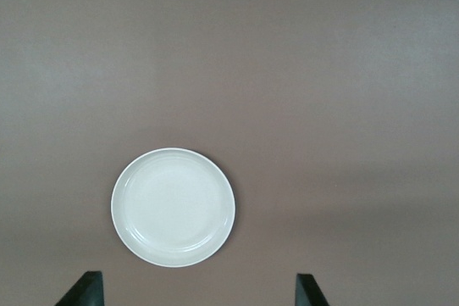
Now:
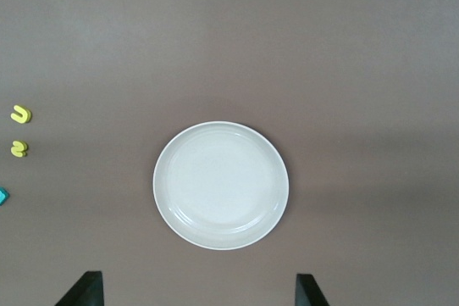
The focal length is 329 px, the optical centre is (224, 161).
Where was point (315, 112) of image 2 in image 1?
[253, 137]
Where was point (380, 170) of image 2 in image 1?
[314, 185]
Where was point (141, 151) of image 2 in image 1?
[100, 179]
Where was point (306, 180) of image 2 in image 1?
[251, 198]
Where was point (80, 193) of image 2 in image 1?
[41, 222]
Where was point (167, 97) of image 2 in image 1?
[122, 128]
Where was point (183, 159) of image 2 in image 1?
[138, 184]
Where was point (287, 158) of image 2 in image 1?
[233, 179]
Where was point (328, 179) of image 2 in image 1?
[269, 195]
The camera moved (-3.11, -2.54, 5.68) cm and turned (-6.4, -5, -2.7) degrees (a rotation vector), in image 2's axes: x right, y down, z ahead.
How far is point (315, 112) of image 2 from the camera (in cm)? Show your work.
In image 1: (253, 137)
Lens distortion: small
With the camera's turn undone = (253, 137) rotated by (6.4, 5, 2.7) degrees = (285, 101)
Shift in x = 285 - 315 = -30 px
Pixels from centre = 285 - 224 = 61 px
Depth = (focal length × move right - pixels from centre × move ahead) / shift = (329 × (-3.11) - 61 × 5.68) / (-30) = (-1023.19 - 346.48) / (-30) = -1369.67 / (-30) = 45.7 cm
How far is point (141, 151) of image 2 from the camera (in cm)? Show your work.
In image 1: (100, 179)
Lens distortion: small
With the camera's turn undone = (100, 179) rotated by (6.4, 5, 2.7) degrees = (132, 137)
Shift in y = 137 - 151 = -14 px
Pixels from centre = 137 - 161 = -24 px
Depth = (focal length × move down - pixels from centre × move ahead) / shift = (329 × (-2.54) - (-24) × 5.68) / (-14) = (-835.66 - (-136.32)) / (-14) = -699.34 / (-14) = 50.0 cm
